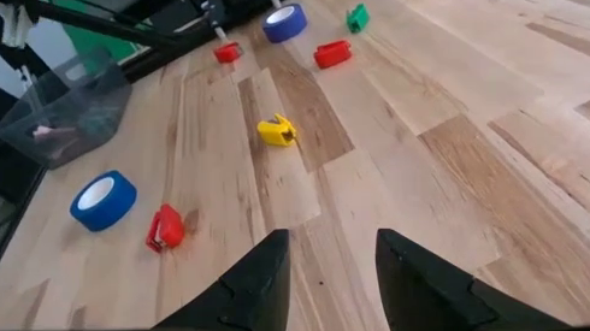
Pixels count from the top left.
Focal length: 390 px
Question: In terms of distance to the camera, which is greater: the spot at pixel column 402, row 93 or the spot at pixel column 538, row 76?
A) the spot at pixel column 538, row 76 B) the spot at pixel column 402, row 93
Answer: B)

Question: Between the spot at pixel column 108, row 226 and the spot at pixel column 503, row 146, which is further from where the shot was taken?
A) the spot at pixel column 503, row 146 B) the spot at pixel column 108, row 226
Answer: B)

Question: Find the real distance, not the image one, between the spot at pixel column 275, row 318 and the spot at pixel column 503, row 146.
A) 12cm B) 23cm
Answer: B)

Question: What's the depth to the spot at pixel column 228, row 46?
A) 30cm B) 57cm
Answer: B)

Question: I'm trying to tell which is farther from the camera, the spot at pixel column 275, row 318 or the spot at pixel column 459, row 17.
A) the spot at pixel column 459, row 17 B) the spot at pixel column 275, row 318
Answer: A)

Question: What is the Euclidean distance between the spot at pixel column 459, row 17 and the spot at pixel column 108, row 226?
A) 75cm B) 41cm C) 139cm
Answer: B)

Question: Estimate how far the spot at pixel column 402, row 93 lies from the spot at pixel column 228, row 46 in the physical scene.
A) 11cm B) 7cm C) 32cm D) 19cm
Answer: C)

